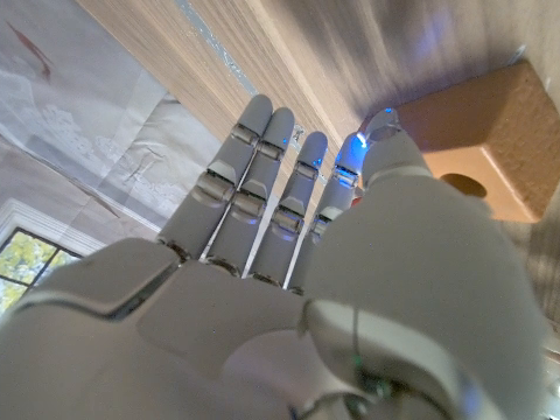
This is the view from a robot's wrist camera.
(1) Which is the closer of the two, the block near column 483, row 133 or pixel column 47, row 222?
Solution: the block near column 483, row 133
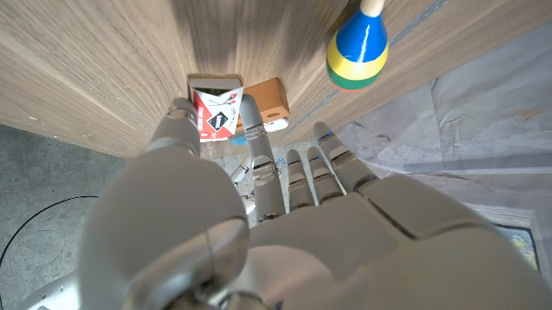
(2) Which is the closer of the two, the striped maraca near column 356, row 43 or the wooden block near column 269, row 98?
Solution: the striped maraca
